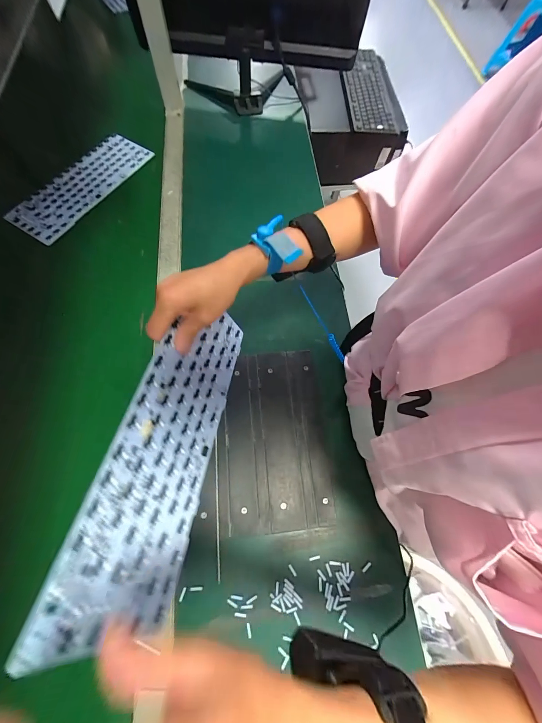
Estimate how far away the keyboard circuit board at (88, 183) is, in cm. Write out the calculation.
Endpoints: (24, 233), (136, 144)
True span ~ 30.3 cm
Span in the image = sqrt((136 - 24)**2 + (233 - 144)**2) = 143 px
Focal length ~ 280 px
Distance from the camera = focal length * true span / span in the image = 280 * 30.3 / 143 = 59.3 cm
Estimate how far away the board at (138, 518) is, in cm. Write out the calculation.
Endpoints: (229, 314), (64, 665)
True span ~ 37.9 cm
Span in the image = sqrt((229 - 64)**2 + (665 - 314)**2) = 388 px
Distance from the camera = focal length * true span / span in the image = 280 * 37.9 / 388 = 27.4 cm
